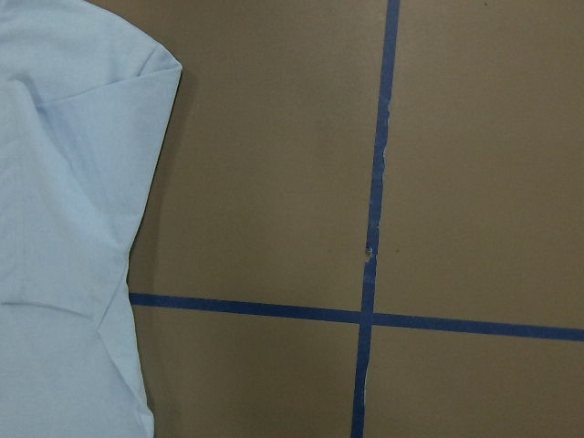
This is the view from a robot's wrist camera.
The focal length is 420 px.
depth of the spot at pixel (453, 405)	0.340m
range to the spot at pixel (180, 175)	0.350m
camera-to-spot at pixel (364, 381) distance	0.342m
camera depth of the spot at pixel (57, 137)	0.349m
the spot at pixel (36, 271) observed depth	0.346m
depth of the spot at pixel (266, 314)	0.345m
camera range to the spot at pixel (244, 185)	0.348m
